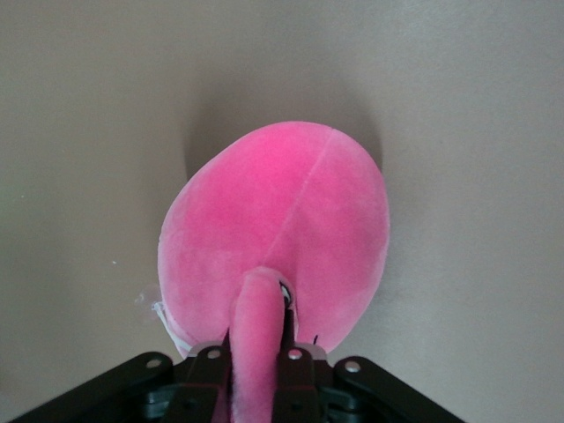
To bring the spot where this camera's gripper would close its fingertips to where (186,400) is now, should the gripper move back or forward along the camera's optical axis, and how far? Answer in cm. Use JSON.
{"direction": "back", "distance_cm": 7.6}

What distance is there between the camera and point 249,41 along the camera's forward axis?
0.763 ft

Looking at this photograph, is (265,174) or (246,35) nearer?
(265,174)

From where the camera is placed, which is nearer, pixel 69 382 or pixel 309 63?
pixel 309 63

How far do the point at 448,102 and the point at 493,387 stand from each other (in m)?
0.242

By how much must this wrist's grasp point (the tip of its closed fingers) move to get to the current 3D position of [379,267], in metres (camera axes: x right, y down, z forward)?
(0.063, -0.033, 0.025)

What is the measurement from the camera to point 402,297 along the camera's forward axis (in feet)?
0.913

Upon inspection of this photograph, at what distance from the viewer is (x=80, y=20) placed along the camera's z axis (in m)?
0.257

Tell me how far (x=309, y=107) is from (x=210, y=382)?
19.2cm

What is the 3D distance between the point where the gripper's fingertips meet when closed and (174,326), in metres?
0.050

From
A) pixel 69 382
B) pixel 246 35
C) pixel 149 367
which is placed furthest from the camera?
pixel 69 382

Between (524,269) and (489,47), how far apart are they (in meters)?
0.154

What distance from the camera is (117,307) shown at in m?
0.373

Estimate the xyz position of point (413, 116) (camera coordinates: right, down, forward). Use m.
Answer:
(0.085, -0.065, 0.224)

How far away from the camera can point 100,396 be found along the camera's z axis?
0.310 feet

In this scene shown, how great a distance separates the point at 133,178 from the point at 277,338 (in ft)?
0.766

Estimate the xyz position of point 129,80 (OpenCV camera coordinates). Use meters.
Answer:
(-0.122, -0.106, 0.266)

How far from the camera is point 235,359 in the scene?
11.9cm

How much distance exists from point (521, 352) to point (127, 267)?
362mm

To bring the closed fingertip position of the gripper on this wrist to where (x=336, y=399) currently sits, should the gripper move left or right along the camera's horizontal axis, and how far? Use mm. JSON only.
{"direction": "right", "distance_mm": 27}

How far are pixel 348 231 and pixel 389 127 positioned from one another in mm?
100

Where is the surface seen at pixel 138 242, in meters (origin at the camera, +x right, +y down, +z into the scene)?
(-0.141, 0.027, 0.329)

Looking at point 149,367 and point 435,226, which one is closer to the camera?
point 149,367

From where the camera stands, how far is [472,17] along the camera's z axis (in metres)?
0.196

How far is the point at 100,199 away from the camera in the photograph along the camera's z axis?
1.052ft

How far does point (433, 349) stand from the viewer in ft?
0.952

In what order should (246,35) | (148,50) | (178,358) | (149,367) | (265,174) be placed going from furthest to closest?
(178,358) > (148,50) > (246,35) > (265,174) > (149,367)
